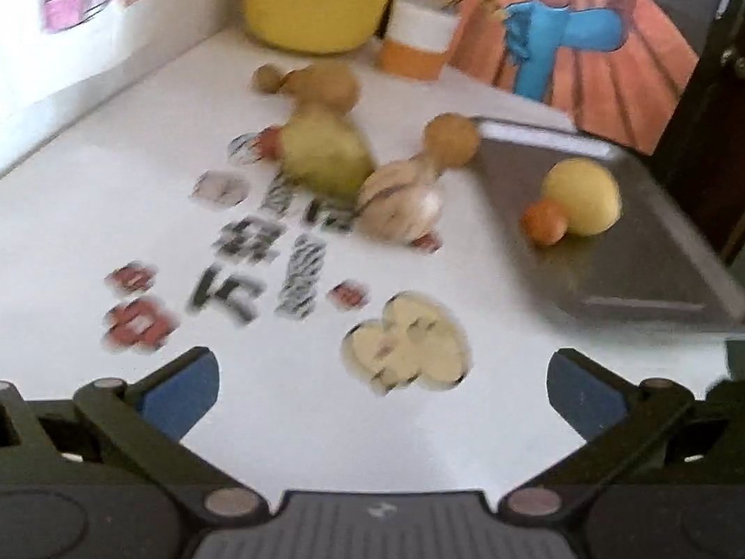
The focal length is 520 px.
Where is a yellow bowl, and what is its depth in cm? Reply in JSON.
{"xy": [309, 12], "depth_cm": 52.6}
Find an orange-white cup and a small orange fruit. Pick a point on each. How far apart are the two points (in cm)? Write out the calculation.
Orange-white cup: pixel (420, 37), depth: about 57.3 cm
Small orange fruit: pixel (545, 221), depth: about 35.1 cm
Gap in the image plane: about 22.9 cm
Depth gap = 57.3 - 35.1 = 22.2 cm
Straight-line distance = sqrt(gap in the image plane^2 + depth gap^2) = sqrt(22.9^2 + 22.2^2) = 31.9 cm
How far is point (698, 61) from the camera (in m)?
0.894
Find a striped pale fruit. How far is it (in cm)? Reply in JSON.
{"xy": [399, 204], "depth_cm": 29.3}
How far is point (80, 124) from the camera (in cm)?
32.6
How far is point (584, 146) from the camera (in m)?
0.530
